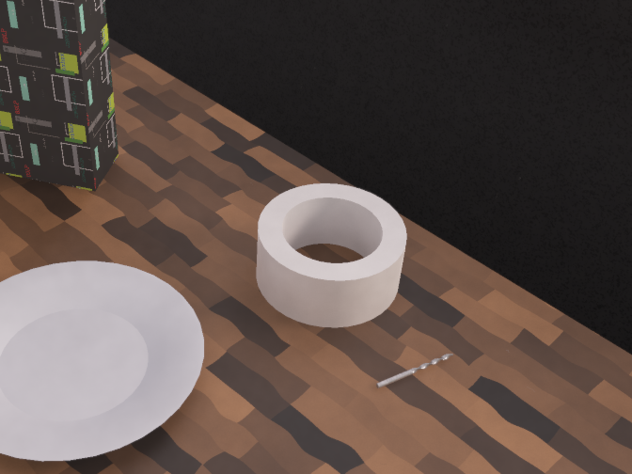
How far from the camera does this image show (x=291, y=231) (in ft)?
2.356

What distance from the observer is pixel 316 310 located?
2.183 ft

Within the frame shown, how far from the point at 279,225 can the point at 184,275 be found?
8.7cm

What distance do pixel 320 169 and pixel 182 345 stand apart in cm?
25.1

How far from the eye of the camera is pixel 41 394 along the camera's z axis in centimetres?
60.4

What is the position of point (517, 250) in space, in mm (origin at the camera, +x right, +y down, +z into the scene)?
(251, 17, 1147)

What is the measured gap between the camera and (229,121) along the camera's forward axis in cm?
87.0

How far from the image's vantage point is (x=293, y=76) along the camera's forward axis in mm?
1291

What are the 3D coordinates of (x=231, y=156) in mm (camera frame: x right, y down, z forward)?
(-77, -73, 828)

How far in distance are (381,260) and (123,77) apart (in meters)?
0.393

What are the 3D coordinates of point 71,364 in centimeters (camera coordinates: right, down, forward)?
(-16.9, 8.8, 62.6)

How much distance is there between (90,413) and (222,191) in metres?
0.257

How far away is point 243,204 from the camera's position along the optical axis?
2.549 feet

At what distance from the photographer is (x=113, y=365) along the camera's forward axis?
2.060ft

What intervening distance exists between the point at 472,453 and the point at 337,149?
0.750m

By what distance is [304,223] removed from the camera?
725 millimetres

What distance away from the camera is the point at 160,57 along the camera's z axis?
150.1cm
